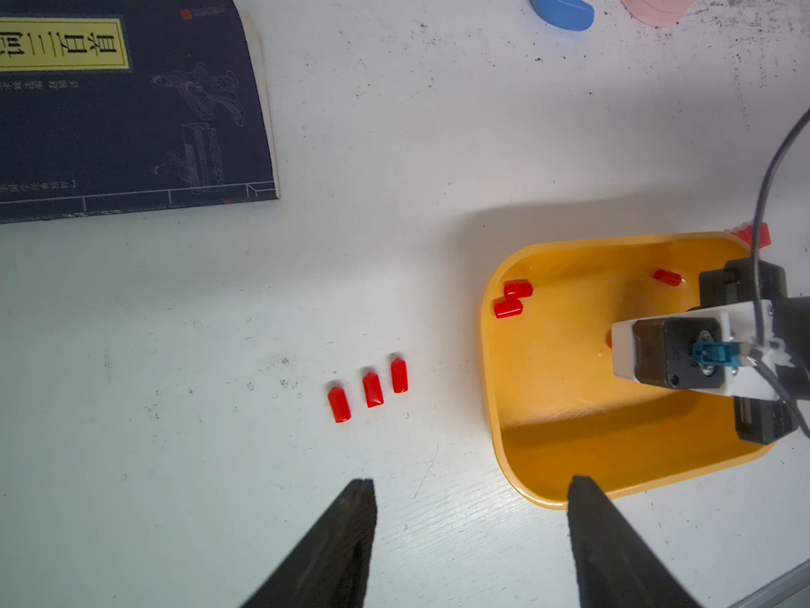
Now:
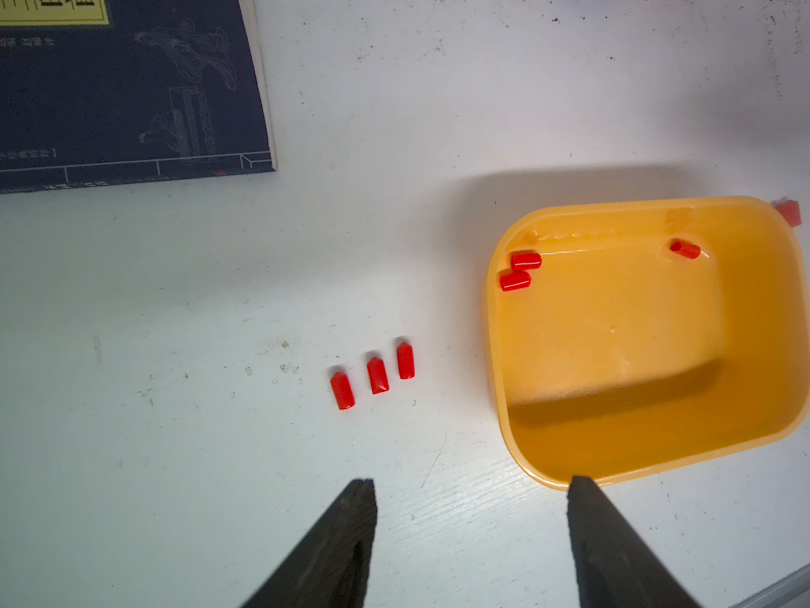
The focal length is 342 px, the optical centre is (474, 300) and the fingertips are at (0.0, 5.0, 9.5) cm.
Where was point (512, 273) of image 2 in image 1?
[505, 301]
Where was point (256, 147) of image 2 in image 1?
[261, 177]
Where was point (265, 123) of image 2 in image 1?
[270, 155]
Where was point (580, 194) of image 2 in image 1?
[568, 225]
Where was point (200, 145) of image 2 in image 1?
[209, 176]
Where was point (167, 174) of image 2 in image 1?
[177, 202]
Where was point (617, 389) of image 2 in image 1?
[605, 411]
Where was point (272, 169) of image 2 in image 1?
[276, 197]
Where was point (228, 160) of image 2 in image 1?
[235, 189]
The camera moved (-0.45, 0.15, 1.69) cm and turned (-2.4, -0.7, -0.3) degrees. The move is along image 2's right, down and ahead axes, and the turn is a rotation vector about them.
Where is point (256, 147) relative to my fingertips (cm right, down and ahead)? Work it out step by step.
Match in image 1: (261, 177)
Lens distortion: small
Without the rotation = (261, 177) rotated by (2.4, 0.7, 0.3) degrees = (264, 160)
Parallax in y = 160 − 147 = 13 px
Pixels from centre = 160 − 300 = -140 px
Depth = (focal length × move down − pixels from centre × move ahead) ÷ parallax = (342 × 0.15 − (-140) × 1.69) ÷ 13 = (51.3 − (-236.6)) ÷ 13 = 287.9 ÷ 13 = 22.1 cm
Right of the camera ≈ -14.1 cm
Down from the camera ≈ -9.3 cm
Offset = (right, down, depth) − fingertips = (-14.1, -9.3, 22.1) − (0.0, 5.0, 9.5) = (-14.1, -14.3, 12.6) cm
Between the fingers? no
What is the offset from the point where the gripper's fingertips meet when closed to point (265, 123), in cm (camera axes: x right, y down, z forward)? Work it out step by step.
Match in image 1: (270, 155)
Lens distortion: small, but non-square pixels can throw off triangulation
Depth by eye ≈ 23.2 cm
Right of the camera ≈ -14.2 cm
Down from the camera ≈ -11.2 cm
Offset = (right, down, depth) − fingertips = (-14.2, -11.2, 23.2) − (0.0, 5.0, 9.5) = (-14.2, -16.2, 13.7) cm
Between the fingers? no
